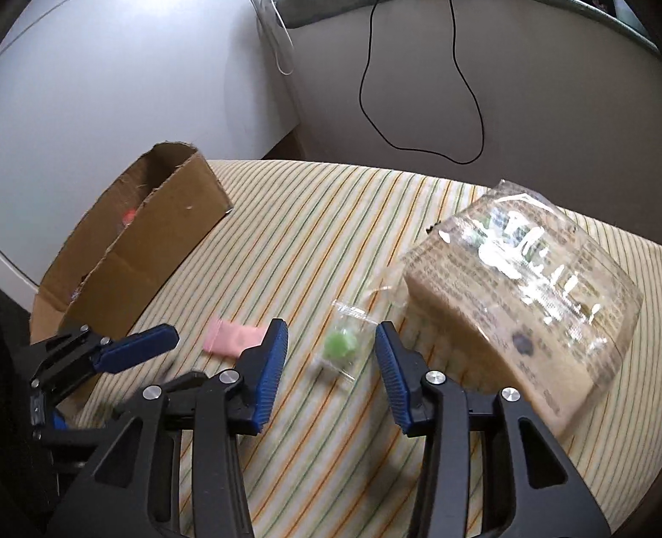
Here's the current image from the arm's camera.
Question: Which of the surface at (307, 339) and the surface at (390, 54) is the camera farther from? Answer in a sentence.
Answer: When the surface at (307, 339) and the surface at (390, 54) are compared by camera distance, the farther is the surface at (390, 54).

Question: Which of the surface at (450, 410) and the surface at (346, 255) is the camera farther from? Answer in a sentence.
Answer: When the surface at (450, 410) and the surface at (346, 255) are compared by camera distance, the farther is the surface at (346, 255).

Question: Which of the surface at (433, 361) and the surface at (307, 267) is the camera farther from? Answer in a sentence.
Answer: When the surface at (433, 361) and the surface at (307, 267) are compared by camera distance, the farther is the surface at (307, 267).

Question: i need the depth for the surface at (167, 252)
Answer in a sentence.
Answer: The distance between the lens and the surface at (167, 252) is 7.0 inches.

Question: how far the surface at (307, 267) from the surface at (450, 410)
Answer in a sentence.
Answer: distance from the surface at (307, 267) to the surface at (450, 410) is roughly 4.6 inches

